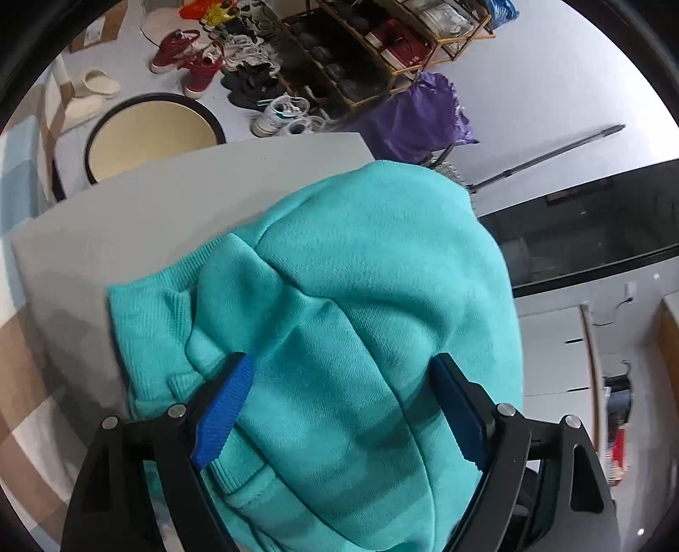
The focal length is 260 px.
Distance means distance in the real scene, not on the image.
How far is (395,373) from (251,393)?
0.06 m

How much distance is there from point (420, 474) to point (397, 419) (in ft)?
0.10

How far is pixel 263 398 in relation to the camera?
102mm

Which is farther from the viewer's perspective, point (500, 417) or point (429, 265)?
point (429, 265)

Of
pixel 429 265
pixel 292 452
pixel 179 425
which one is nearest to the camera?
pixel 179 425

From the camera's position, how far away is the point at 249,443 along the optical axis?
0.10 metres

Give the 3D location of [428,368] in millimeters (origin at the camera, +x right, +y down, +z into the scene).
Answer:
(40, 35, 109)

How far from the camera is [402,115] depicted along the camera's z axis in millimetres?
687

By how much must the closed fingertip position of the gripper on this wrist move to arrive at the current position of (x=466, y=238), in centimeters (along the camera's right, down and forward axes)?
(7.4, -6.5, 0.5)

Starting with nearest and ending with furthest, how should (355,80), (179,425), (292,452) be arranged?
(179,425)
(292,452)
(355,80)

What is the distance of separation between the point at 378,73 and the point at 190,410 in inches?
43.09

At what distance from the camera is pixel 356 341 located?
0.11 metres

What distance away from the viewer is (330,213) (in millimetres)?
122

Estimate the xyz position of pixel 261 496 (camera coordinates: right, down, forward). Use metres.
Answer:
(-0.035, 0.091, 0.085)

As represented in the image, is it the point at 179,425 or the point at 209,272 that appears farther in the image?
the point at 209,272

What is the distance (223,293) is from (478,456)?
11.8 centimetres

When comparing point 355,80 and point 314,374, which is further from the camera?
point 355,80

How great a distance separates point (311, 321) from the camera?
0.354 ft

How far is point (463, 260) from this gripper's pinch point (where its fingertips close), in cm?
8.6

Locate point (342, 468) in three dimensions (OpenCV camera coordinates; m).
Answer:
(0.002, 0.078, 0.095)

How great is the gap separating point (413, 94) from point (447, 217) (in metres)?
0.79

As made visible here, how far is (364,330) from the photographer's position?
109 mm

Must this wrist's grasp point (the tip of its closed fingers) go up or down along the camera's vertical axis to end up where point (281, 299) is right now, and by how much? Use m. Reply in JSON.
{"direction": "up", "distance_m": 0.031}

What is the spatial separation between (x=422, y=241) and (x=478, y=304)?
0.155 feet

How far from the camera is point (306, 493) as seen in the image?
0.294 feet

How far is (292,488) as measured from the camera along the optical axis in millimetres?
90

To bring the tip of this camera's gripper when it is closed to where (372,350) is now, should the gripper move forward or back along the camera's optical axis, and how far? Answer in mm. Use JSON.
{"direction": "back", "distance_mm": 23}
